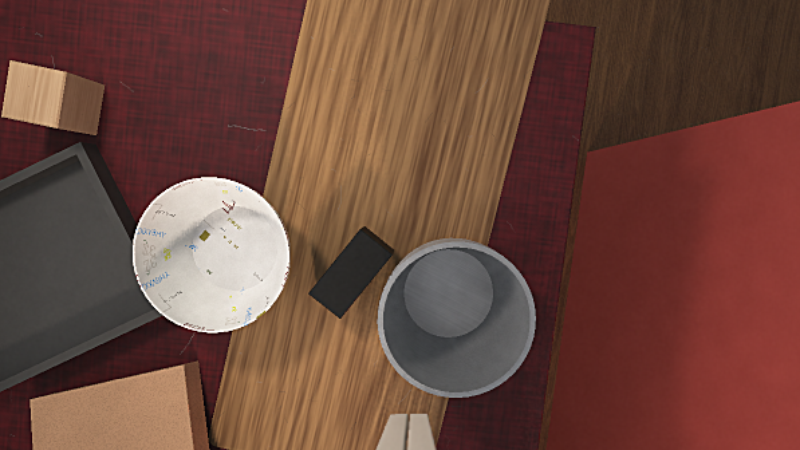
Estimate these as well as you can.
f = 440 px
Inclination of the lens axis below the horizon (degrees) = 85
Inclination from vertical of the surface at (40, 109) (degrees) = 90
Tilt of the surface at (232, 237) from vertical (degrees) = 90
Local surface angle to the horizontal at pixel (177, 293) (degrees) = 63
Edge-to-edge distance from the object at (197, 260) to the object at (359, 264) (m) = 0.02
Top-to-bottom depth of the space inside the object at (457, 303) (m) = 0.08
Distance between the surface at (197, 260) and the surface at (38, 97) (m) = 0.17
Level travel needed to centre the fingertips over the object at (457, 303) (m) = 0.03
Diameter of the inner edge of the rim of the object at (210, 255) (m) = 0.12
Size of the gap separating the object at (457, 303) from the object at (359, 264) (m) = 0.01
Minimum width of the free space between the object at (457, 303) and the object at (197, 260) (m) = 0.08
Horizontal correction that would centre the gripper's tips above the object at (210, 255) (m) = 0.16
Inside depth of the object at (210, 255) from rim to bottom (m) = 0.04
